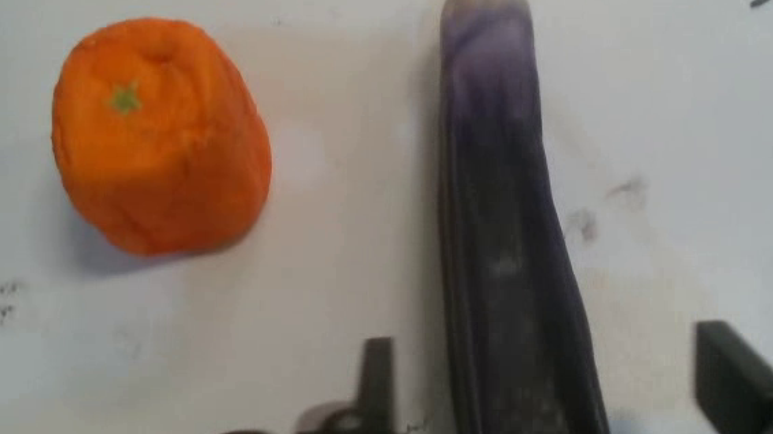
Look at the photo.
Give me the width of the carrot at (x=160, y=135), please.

6.5 centimeters

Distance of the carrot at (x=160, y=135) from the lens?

22.0 centimeters

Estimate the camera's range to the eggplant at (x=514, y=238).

23.6 centimeters

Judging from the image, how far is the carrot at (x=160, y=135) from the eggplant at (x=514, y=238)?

10.2 centimeters

